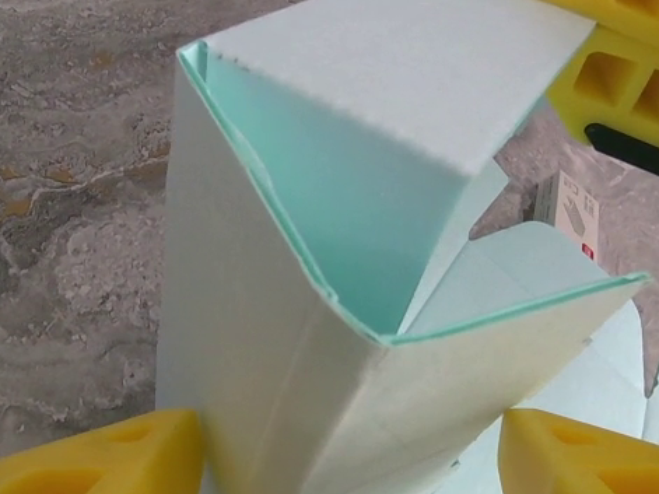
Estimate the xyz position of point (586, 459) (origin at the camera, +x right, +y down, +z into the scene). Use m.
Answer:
(0.033, 0.028, 0.070)

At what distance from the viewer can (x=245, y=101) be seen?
0.070 metres

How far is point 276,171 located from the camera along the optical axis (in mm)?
71

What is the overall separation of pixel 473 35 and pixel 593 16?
0.035m

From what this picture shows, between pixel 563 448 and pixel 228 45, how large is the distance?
70 millimetres

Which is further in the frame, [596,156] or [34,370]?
[596,156]

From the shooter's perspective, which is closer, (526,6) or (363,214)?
(363,214)

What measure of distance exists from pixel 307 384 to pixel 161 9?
0.606ft

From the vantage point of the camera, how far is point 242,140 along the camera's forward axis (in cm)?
7.0

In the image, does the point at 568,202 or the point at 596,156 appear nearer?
the point at 568,202

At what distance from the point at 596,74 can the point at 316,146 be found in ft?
0.265

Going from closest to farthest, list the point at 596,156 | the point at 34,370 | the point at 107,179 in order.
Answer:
the point at 34,370
the point at 107,179
the point at 596,156

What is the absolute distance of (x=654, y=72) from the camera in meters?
0.111

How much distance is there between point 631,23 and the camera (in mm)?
103

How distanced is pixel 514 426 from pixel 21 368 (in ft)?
0.353

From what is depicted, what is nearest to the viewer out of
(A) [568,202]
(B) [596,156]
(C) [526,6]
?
(C) [526,6]

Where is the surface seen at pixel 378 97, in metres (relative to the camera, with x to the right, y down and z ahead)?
(0.006, -0.019, 0.069)

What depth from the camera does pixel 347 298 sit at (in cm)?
7.3

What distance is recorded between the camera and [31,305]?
0.134 metres

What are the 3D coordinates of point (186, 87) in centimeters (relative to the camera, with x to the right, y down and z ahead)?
(-1.8, -2.0, 7.0)

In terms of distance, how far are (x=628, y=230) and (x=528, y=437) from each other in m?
0.298

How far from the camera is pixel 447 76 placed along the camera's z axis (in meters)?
0.077

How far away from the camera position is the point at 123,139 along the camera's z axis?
16.9 cm
